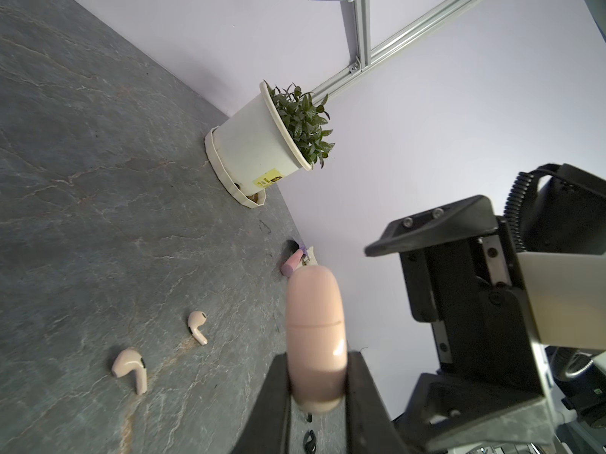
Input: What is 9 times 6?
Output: 9 times 6 is 54.
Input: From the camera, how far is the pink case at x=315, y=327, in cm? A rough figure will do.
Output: Approx. 8 cm
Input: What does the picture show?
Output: A gripper holds a rounded pink case above a grey marbled surface with two pink earbuds and a potted plant, with a black robot gripper at the right.
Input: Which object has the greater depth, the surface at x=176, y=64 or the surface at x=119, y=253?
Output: The surface at x=176, y=64
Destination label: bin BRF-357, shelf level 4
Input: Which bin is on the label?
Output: BRF-357
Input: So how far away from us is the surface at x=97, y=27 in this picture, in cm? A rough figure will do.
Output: Approx. 33 cm
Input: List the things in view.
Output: Pink case, two earbuds, potted plant, robot grippers
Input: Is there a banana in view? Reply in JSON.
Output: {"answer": "no"}
